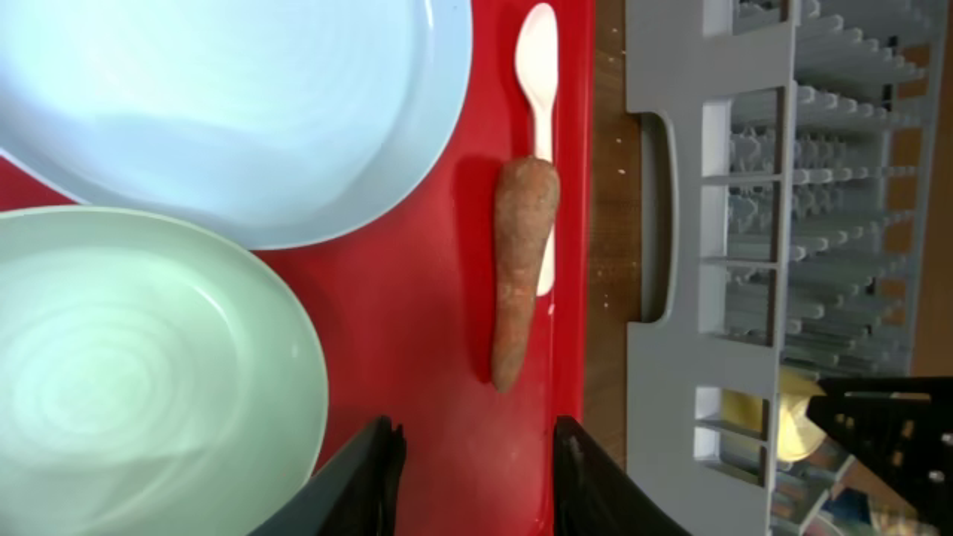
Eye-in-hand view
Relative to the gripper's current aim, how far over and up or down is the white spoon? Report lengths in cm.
right by 3.3 cm / up by 6.7 cm
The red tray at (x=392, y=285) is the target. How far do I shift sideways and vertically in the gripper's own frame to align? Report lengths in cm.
left by 4.0 cm / down by 3.5 cm
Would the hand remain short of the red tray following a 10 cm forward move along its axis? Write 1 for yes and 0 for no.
1
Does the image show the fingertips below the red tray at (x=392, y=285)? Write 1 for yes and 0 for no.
1
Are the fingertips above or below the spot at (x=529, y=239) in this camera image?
below
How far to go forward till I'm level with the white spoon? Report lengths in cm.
21.9 cm
